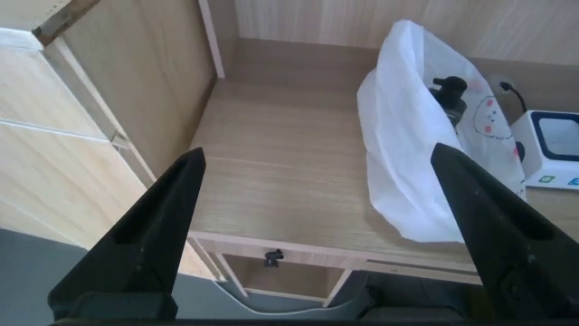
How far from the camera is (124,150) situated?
15.23 inches

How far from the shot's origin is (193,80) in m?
0.51

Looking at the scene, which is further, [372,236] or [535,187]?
[535,187]

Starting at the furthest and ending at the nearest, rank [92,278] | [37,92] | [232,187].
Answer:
[232,187] → [37,92] → [92,278]

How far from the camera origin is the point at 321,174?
0.46 metres

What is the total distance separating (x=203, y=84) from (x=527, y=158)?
535 mm

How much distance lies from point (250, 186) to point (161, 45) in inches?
8.99

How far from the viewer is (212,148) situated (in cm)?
48.2

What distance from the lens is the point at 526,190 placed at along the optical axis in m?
0.45

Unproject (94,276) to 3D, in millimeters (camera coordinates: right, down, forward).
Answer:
(-47, 26, 73)

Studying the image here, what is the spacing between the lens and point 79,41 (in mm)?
282

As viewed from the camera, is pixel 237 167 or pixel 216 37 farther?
pixel 216 37

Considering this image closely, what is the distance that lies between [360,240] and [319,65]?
36.6cm

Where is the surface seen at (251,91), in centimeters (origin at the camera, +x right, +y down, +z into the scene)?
(-6.7, -14.3, 56.0)

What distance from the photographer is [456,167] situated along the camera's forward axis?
0.11m

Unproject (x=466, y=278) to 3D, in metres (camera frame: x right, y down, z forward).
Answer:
(0.290, 0.178, 0.486)

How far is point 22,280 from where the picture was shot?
1.04 m

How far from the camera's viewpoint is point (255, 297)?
3.229 feet

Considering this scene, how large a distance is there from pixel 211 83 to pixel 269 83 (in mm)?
109

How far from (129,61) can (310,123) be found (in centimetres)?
28.2

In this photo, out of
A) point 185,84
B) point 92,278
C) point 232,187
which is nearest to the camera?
point 92,278

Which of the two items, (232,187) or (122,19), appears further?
(232,187)

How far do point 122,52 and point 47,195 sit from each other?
40.0 centimetres
